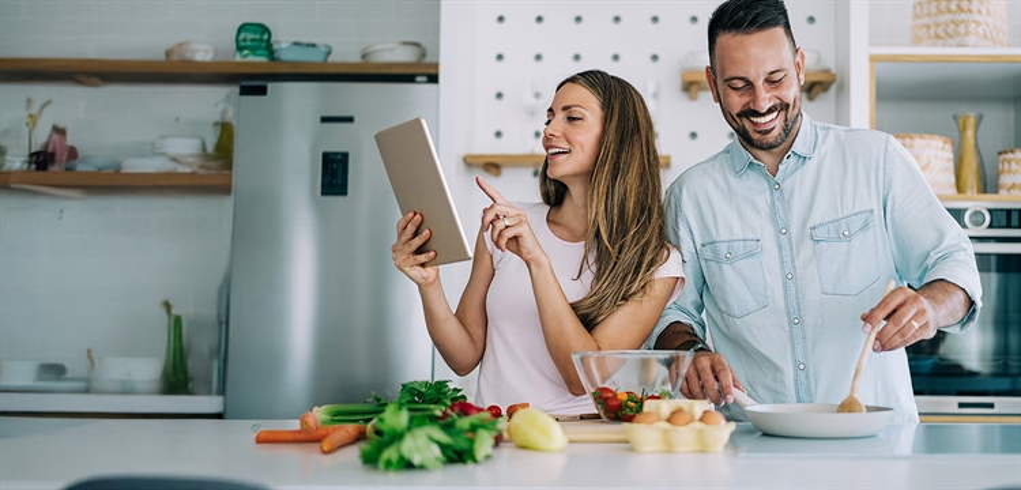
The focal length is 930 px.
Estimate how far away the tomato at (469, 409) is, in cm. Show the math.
Edge pixels: (450, 406), (484, 410)
Actual size ≈ 4.7 cm
Apparent size = √((484 - 450)² + (410 - 406)²) = 34 px
Depth = focal length × actual size / apparent size = 930 × 4.7 / 34 = 128.6 cm
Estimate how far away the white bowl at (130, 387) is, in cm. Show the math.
Edge pixels: (90, 386), (161, 386)
Actual size ≈ 27.3 cm
Apparent size = 161 - 90 = 71 px
Depth = focal length × actual size / apparent size = 930 × 27.3 / 71 = 357.6 cm
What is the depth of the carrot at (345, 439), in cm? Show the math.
Edge pixels: (319, 447), (366, 426)
Actual size ≈ 7.0 cm
Apparent size = √((366 - 319)² + (447 - 426)²) = 51 px
Depth = focal length × actual size / apparent size = 930 × 7.0 / 51 = 127.6 cm
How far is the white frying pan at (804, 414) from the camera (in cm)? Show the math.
Edge pixels: (734, 399), (891, 419)
Actual size ≈ 22.5 cm
Apparent size = √((891 - 734)² + (419 - 399)²) = 158 px
Depth = focal length × actual size / apparent size = 930 × 22.5 / 158 = 132.4 cm
